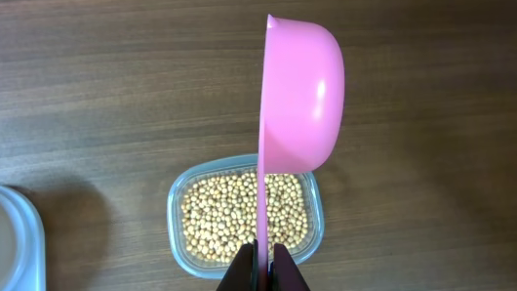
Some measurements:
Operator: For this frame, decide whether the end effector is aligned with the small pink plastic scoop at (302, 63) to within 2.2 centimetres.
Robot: No.
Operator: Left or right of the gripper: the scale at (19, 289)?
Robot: left
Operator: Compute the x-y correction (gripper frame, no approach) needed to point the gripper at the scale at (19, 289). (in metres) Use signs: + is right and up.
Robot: [-0.272, -0.220]
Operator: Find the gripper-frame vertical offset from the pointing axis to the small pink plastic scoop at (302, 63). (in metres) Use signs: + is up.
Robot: 0.050
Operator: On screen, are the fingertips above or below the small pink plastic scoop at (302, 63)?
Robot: Below.
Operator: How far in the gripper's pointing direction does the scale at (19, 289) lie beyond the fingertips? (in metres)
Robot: 0.174
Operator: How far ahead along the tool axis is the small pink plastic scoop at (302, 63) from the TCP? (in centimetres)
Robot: 4.1
